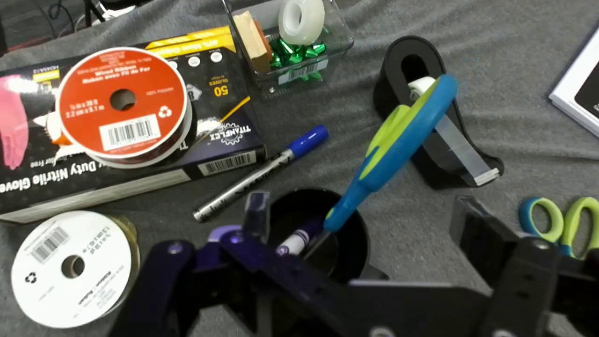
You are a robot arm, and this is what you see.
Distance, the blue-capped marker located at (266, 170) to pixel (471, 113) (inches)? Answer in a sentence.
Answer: I get 9.7 inches.
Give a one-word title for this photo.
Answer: Supplies
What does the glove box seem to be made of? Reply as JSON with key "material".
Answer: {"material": "cardboard"}
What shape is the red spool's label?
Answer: The red spool's label is round with a hole in the middle.
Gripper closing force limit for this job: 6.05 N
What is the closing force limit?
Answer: The gripper's closing force limit is 6.05 N.
